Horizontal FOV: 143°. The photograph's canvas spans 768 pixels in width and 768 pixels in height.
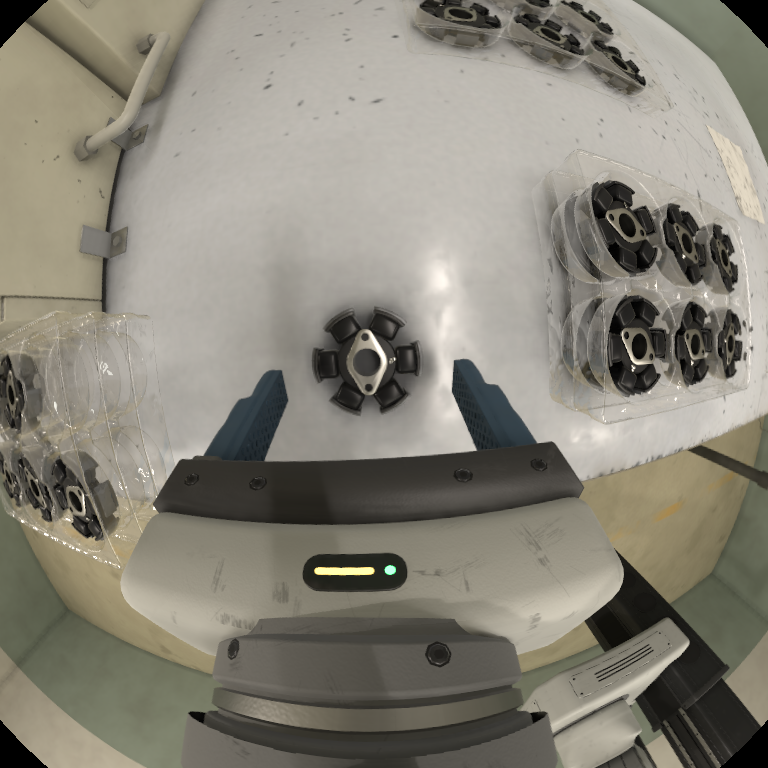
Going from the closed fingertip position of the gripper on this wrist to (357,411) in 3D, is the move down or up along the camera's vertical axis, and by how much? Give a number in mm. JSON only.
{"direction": "down", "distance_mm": 19}

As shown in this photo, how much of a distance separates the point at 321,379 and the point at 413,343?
6.1 cm

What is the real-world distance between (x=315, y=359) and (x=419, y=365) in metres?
0.064

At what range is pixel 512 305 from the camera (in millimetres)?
203

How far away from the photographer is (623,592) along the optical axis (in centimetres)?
42.0

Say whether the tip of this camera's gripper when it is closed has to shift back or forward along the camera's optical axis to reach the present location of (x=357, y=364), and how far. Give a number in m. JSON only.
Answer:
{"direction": "forward", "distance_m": 0.044}

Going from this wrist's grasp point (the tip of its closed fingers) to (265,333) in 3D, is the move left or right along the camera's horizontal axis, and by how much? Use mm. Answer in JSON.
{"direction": "left", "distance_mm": 74}

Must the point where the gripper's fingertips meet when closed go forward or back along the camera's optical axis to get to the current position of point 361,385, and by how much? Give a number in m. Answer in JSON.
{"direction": "forward", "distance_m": 0.025}

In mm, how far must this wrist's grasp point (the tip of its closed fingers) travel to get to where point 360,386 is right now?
26

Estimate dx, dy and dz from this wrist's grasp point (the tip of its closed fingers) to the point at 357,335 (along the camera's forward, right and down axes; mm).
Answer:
(21, -8, -27)

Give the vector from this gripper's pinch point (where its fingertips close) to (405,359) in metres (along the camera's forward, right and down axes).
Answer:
(0.023, 0.022, -0.013)

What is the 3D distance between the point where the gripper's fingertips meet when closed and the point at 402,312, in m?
0.064

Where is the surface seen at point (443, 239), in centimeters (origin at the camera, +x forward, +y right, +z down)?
(19.5, 4.1, -10.0)

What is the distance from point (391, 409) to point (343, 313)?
67mm

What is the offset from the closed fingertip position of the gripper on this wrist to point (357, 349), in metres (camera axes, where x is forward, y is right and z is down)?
(0.022, -0.008, -0.019)

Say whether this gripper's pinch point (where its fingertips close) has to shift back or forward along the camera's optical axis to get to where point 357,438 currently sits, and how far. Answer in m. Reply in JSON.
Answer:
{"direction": "forward", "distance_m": 0.052}

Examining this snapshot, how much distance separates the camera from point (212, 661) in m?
1.290

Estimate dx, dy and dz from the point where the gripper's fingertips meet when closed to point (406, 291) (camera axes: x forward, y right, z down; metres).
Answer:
(0.037, 0.024, -0.060)

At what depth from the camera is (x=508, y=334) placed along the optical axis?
206 mm

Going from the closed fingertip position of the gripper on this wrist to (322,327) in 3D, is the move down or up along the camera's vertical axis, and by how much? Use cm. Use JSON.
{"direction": "up", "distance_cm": 3.6}
